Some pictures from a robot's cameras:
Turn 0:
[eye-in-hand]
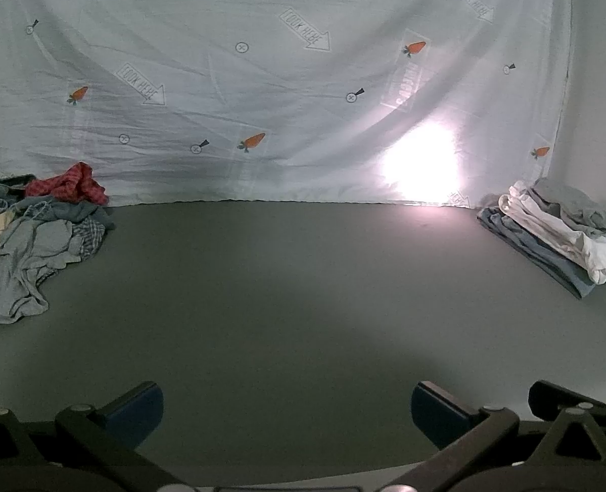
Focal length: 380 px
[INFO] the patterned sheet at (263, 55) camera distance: 0.832 m
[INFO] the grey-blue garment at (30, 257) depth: 0.574 m
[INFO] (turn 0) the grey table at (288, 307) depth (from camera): 0.594 m
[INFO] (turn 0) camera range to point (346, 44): 0.844 m
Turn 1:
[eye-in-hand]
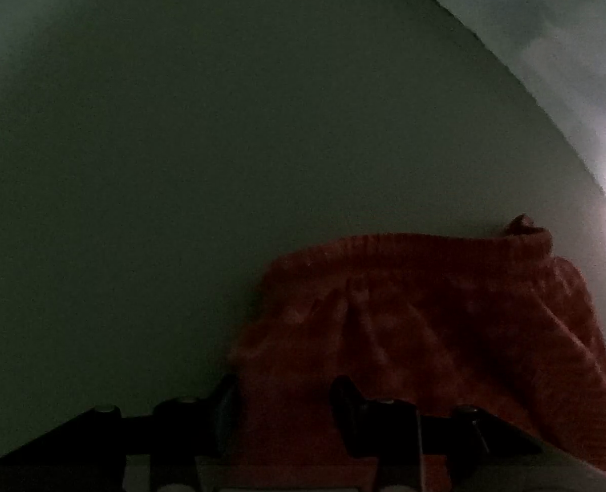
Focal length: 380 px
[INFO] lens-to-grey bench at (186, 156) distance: 0.193 m
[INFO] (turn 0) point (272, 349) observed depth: 0.510 m
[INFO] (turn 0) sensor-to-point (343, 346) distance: 0.523 m
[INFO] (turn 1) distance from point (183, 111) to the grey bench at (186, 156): 0.030 m
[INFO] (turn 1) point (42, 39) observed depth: 0.173 m
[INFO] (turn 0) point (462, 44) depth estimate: 0.866 m
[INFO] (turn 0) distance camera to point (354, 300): 0.621 m
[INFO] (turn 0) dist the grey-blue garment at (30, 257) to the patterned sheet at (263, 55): 0.675 m
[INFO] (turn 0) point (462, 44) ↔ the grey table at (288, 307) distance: 0.845 m
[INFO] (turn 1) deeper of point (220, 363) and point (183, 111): point (183, 111)
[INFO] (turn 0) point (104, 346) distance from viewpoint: 0.479 m
